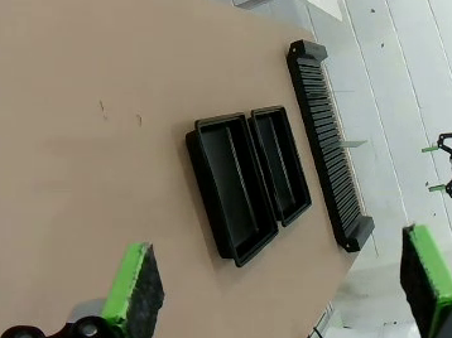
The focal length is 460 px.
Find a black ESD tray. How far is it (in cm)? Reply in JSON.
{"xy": [220, 144], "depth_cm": 63.6}
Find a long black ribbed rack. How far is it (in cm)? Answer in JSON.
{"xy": [351, 226], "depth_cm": 100.8}
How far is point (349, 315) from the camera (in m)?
2.17
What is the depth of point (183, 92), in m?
0.59
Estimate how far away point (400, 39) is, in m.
2.04
